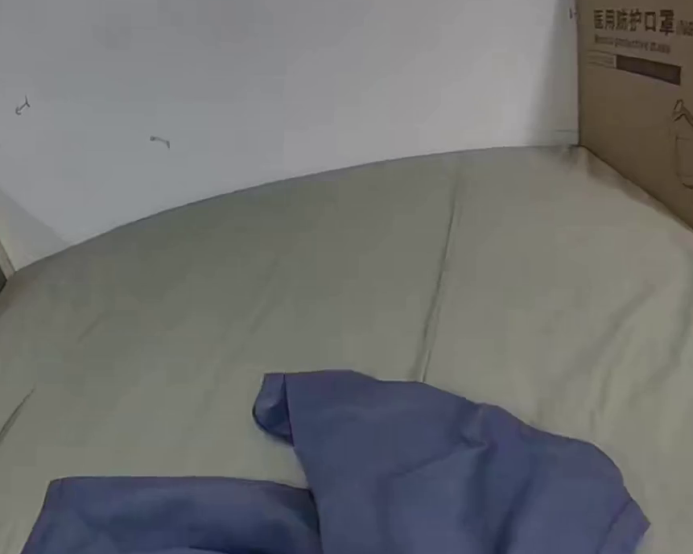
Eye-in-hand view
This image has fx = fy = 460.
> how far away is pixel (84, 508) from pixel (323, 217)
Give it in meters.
approx 0.540 meters
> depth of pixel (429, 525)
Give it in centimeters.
It's roughly 23.2 centimeters from the lens.
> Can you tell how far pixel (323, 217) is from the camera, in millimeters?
735 millimeters.
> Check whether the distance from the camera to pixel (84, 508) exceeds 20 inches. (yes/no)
No
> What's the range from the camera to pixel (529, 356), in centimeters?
35.3 centimeters.
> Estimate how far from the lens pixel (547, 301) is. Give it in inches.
Roughly 16.4 inches.
